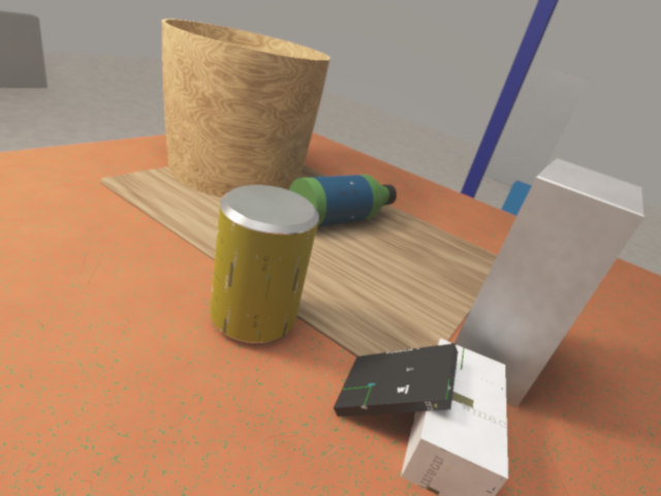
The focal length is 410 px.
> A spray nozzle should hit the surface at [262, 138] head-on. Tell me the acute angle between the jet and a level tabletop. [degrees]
approx. 4 deg
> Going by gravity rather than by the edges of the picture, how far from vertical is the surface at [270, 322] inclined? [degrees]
approx. 0 deg
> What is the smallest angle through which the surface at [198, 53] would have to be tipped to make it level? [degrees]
approx. 89 deg
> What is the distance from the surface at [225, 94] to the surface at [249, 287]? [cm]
approx. 27.4 centimeters
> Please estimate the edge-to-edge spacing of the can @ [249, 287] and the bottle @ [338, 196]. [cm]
approx. 13.0 centimeters
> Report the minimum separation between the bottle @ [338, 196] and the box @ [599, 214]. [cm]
approx. 19.2 centimeters
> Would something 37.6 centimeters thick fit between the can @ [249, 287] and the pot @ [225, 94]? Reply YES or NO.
NO
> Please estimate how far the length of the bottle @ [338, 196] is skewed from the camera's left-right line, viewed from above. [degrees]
approx. 37 deg
